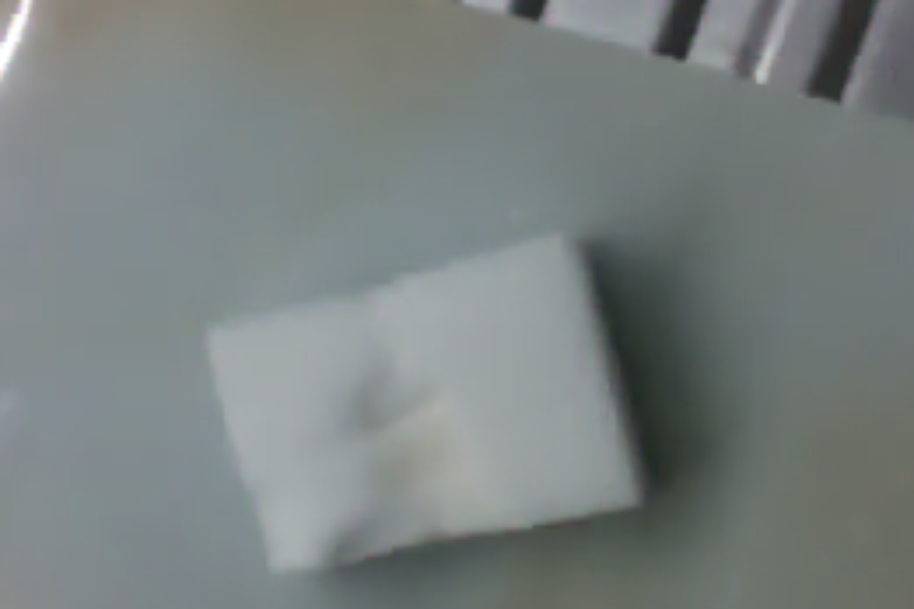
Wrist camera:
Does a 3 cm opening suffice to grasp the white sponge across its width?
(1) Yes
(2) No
(2)

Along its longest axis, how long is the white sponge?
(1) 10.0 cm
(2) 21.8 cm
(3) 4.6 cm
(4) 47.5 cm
(1)

